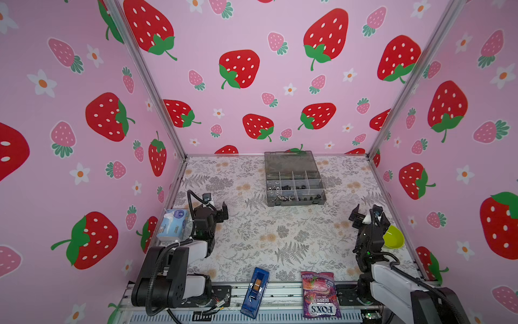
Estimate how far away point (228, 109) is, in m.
1.040
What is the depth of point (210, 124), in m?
1.104
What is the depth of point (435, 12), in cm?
73.1
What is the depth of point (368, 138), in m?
1.175
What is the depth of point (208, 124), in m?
1.102
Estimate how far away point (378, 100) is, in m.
1.001
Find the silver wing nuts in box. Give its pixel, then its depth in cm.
(284, 198), 102.3 cm
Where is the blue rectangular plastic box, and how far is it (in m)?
(255, 291), 0.718 m
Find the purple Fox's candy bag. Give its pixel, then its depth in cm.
(321, 299), 72.2 cm
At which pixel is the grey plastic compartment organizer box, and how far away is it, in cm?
(294, 178), 115.2 cm
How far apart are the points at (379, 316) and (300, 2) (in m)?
1.165
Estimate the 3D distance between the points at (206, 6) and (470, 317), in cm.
140.3
